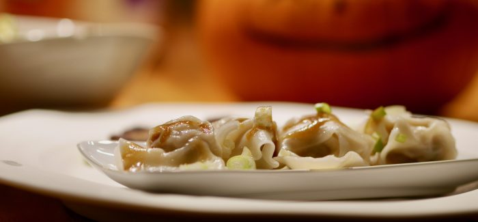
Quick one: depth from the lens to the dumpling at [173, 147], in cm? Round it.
Roughly 38 centimeters.
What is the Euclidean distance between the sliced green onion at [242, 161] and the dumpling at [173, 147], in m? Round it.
Roughly 0.03 meters.
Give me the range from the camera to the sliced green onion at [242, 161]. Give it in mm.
Roughly 376 millimeters.
